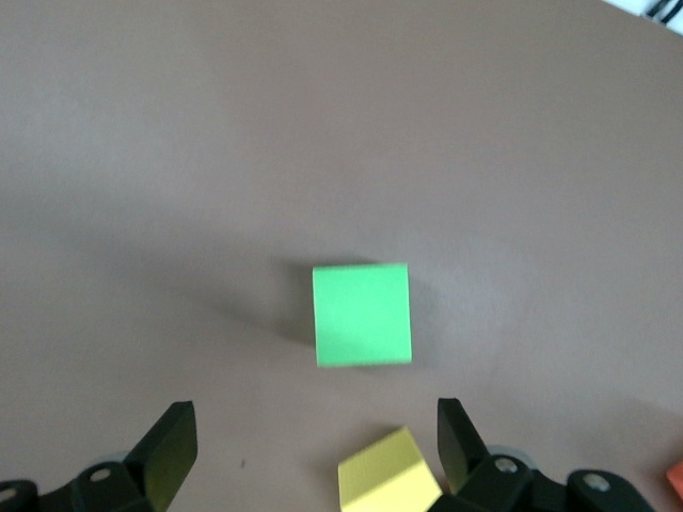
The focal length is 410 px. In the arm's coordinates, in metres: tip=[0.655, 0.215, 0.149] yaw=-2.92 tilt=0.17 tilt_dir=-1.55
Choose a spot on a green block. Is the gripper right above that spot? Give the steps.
Green block: pixel (361, 306)
Going straight down, the gripper lands at: (320, 359)
Offset right in the image ~ 0.026 m
Offset up in the image ~ 0.034 m
Image right, in the arm's axes = (cos(yaw), sin(yaw)) = (cos(-2.92), sin(-2.92)) = (-0.976, -0.220)
Image up, in the arm's axes = (-sin(yaw), cos(yaw)) = (0.220, -0.976)
Move = offset right * image right + offset up * image up = 0.026 * (-0.976, -0.220) + 0.034 * (0.220, -0.976) = (-0.018, -0.039) m
Goal = tip + move = (0.655, 0.215) + (-0.018, -0.039) = (0.637, 0.176) m
Distance to move = sqrt((-0.018)**2 + (-0.039)**2) = 0.043 m
Lined up (within 0.02 m)? 0.043 >= 0.02, so no
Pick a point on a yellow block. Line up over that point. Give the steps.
Yellow block: pixel (387, 477)
Going straight down, the gripper lands at: (320, 359)
Offset right in the image ~ 0.043 m
Offset up in the image ~ -0.078 m
Image right, in the arm's axes = (cos(yaw), sin(yaw)) = (cos(-2.92), sin(-2.92)) = (-0.976, -0.220)
Image up, in the arm's axes = (-sin(yaw), cos(yaw)) = (0.220, -0.976)
Move = offset right * image right + offset up * image up = 0.043 * (-0.976, -0.220) + (-0.078) * (0.220, -0.976) = (-0.059, 0.067) m
Goal = tip + move = (0.655, 0.215) + (-0.059, 0.067) = (0.596, 0.282) m
Distance to move = sqrt((-0.059)**2 + 0.067**2) = 0.089 m
Already lined up (within 0.02 m)? 0.089 >= 0.02, so no
